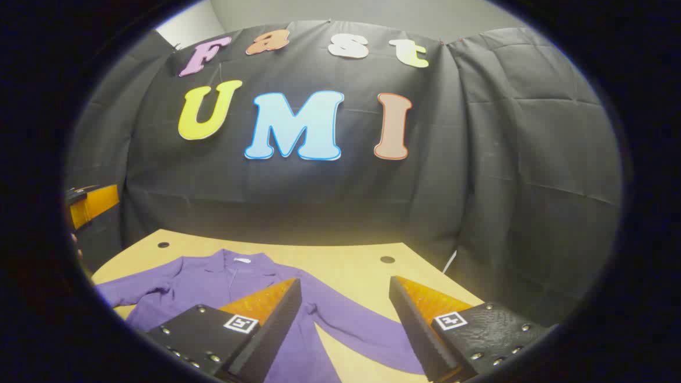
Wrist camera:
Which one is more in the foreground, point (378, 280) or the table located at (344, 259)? Pretty sure it's point (378, 280).
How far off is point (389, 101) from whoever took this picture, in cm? Around 66.8 cm.
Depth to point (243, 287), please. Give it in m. Depth: 0.375 m.
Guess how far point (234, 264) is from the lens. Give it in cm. Roughly 47.5 cm from the viewpoint.
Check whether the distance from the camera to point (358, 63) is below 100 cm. Yes.
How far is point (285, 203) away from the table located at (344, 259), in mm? 306 mm or so.
